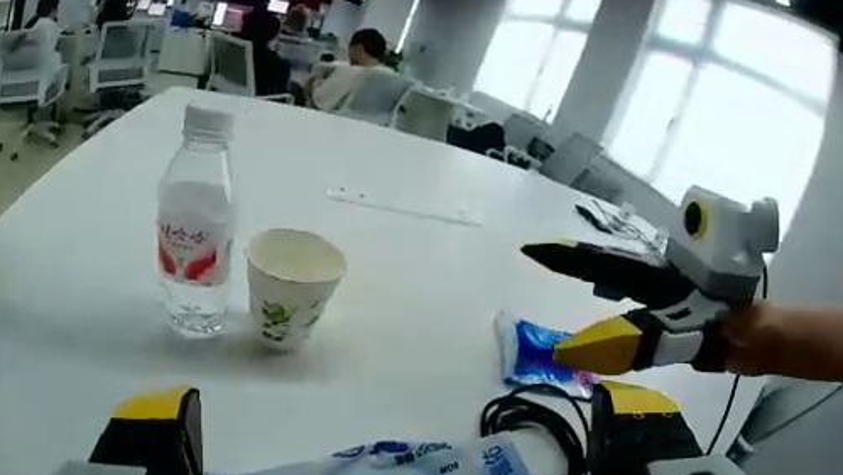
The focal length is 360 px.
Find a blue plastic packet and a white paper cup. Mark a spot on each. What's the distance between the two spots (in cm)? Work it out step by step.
Blue plastic packet: pixel (527, 342), depth ≈ 34.4 cm
White paper cup: pixel (294, 269), depth ≈ 26.4 cm
Difference in the image plane ≈ 23.4 cm
Depth difference = 34.4 - 26.4 = 8.0 cm
Straight-line distance = √(difference in the image plane² + depth difference²) = √(23.4² + 8.0²) = 24.7 cm
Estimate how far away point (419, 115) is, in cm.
338.6
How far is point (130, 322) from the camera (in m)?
0.235
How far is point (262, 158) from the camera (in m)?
0.603
